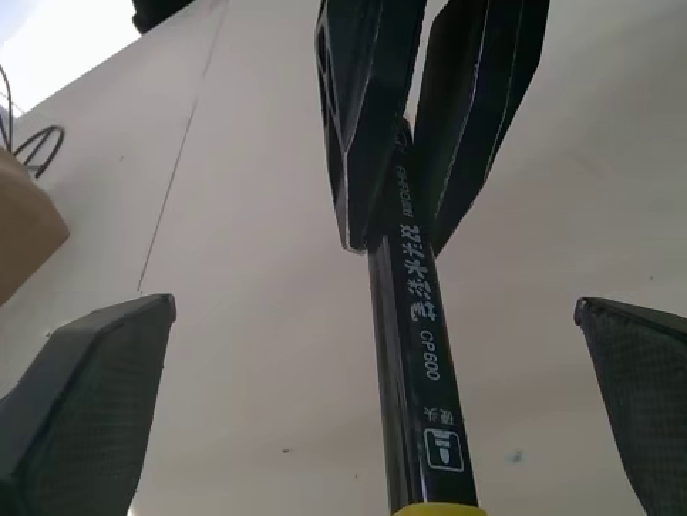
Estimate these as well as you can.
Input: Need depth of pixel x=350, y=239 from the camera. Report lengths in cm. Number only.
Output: 11.3
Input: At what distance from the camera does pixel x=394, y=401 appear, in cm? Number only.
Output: 9.6
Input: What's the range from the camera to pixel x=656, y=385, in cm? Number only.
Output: 7.9
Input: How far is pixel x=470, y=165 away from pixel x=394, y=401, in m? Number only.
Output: 0.048
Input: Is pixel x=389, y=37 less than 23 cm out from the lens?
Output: yep
